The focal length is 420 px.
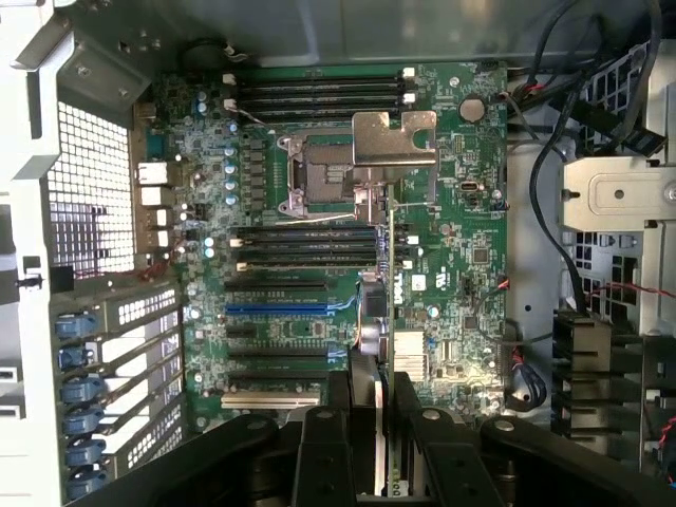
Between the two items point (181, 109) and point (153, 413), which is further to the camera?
point (181, 109)

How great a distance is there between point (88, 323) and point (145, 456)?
12.0 cm

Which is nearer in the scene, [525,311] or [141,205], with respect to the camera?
[141,205]

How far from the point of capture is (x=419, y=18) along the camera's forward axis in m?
0.276

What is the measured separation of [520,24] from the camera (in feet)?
0.928

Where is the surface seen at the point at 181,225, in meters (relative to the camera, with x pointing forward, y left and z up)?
(0.365, 0.137, 0.029)

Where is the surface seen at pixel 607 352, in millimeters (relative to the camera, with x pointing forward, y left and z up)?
(280, -184, -64)

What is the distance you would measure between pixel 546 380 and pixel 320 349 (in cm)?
19.7

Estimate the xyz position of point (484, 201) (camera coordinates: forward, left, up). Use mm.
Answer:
(348, -123, 48)

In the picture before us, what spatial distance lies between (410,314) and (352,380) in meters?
0.232

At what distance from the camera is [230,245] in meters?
0.346

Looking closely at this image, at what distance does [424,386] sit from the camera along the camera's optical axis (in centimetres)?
36.3

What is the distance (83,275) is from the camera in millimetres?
267

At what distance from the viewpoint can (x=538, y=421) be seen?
14.07 inches

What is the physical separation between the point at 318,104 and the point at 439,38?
0.350ft

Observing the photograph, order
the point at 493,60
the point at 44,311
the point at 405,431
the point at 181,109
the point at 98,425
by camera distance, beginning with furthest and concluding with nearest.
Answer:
1. the point at 181,109
2. the point at 493,60
3. the point at 98,425
4. the point at 44,311
5. the point at 405,431

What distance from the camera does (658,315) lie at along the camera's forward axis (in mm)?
268

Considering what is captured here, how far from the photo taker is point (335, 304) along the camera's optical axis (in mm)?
362

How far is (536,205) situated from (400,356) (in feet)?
0.532

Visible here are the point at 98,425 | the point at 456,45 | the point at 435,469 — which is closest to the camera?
the point at 435,469

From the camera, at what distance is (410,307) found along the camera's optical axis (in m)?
0.359

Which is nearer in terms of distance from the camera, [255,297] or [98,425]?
[98,425]

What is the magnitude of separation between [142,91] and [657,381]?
413 millimetres
